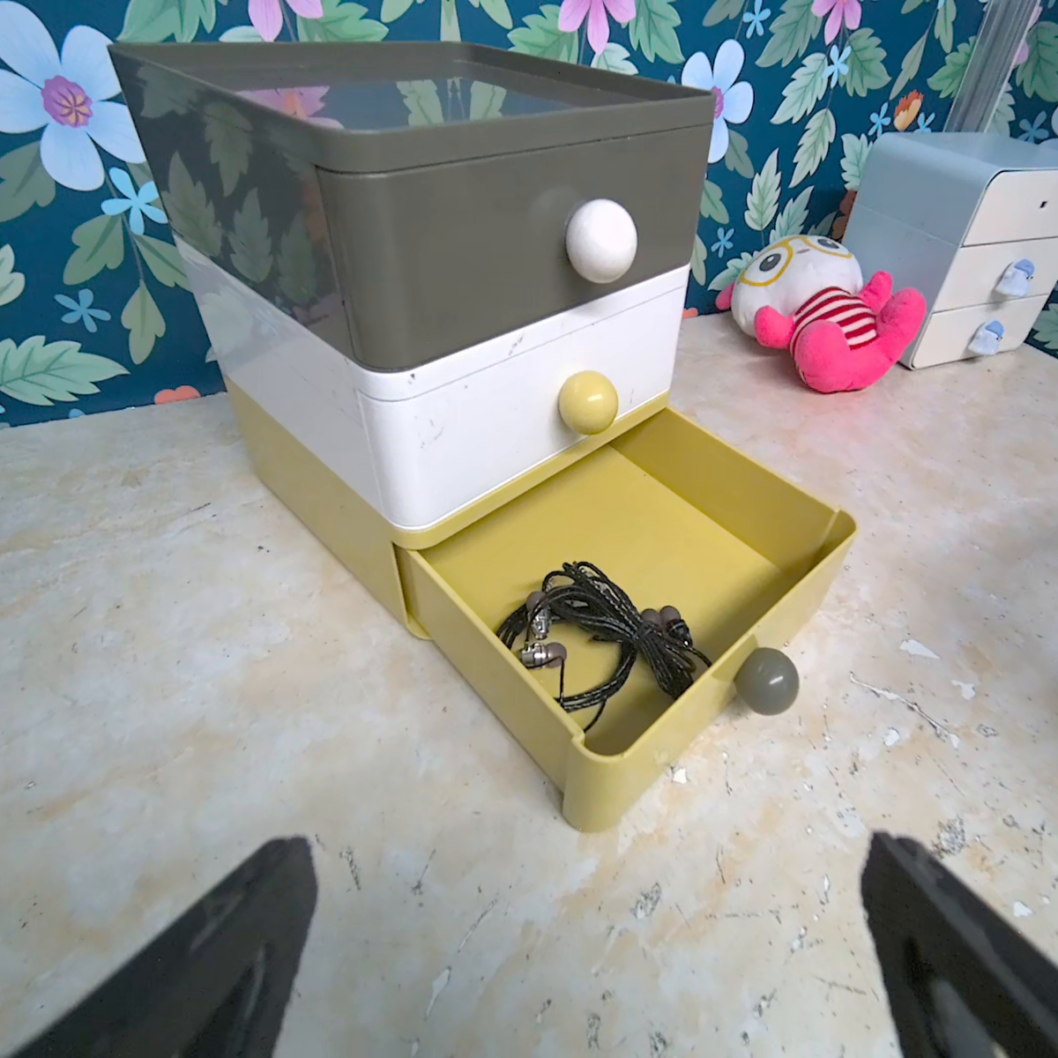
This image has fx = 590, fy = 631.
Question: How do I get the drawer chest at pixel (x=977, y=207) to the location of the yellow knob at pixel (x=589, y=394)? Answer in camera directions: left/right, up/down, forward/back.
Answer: 31 cm to the left, then 19 cm down, then 21 cm back.

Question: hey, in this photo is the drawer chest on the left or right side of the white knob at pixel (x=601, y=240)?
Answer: Right.

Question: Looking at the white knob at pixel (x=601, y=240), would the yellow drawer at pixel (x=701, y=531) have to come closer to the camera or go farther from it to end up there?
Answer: Closer.

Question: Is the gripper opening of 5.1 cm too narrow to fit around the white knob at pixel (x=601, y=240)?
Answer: No.

